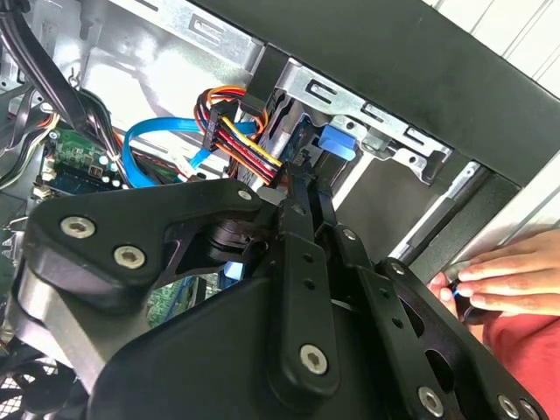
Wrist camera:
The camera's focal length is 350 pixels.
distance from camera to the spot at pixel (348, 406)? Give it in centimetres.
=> 6.5 centimetres
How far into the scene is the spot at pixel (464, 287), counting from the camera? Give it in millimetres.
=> 396 millimetres
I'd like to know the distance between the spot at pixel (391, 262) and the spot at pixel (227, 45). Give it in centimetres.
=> 9.7 centimetres
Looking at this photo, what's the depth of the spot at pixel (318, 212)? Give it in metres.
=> 0.140 metres
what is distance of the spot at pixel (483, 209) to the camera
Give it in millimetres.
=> 162 millimetres
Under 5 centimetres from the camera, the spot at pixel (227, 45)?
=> No
